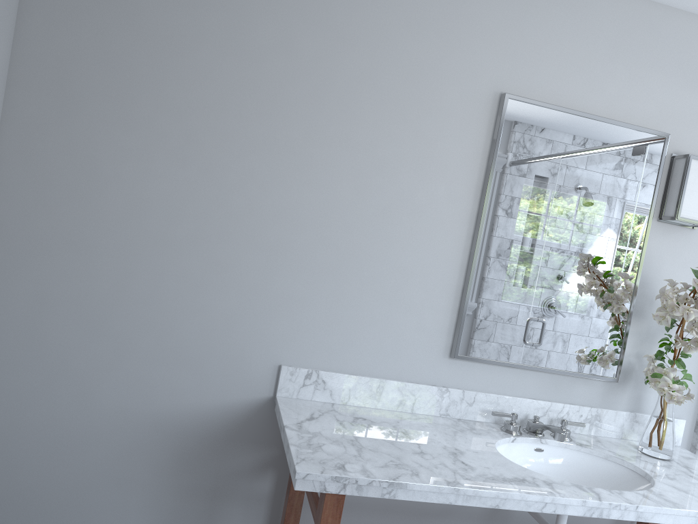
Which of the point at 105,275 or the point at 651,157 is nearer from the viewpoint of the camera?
the point at 105,275

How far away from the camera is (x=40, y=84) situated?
189 cm

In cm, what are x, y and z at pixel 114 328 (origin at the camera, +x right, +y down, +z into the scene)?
(-77, 22, 199)

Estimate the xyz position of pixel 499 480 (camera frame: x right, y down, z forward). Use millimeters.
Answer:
(421, 611, 1691)

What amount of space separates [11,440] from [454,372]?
152 centimetres

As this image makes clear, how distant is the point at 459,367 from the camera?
2.25 m

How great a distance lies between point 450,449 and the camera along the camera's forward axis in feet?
6.15

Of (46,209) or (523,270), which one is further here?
(523,270)

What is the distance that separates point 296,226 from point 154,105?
0.61m

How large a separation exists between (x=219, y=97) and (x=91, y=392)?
1.06m

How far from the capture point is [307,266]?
2104 mm

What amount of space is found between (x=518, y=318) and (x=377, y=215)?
66cm

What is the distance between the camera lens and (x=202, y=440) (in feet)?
6.83

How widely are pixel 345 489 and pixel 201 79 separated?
1.34 metres

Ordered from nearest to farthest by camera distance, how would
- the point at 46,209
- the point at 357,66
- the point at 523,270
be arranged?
the point at 46,209, the point at 357,66, the point at 523,270

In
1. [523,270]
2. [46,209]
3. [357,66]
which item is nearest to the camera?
[46,209]

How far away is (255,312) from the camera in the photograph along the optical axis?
208cm

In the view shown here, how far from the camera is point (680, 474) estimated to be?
6.78 ft

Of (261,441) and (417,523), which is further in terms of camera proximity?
(417,523)

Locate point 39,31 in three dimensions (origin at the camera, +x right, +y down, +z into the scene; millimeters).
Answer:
(-960, -717, 1877)

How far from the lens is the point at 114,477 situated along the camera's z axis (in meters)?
2.03

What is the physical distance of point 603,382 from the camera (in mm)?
2374

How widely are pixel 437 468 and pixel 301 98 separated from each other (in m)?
1.26
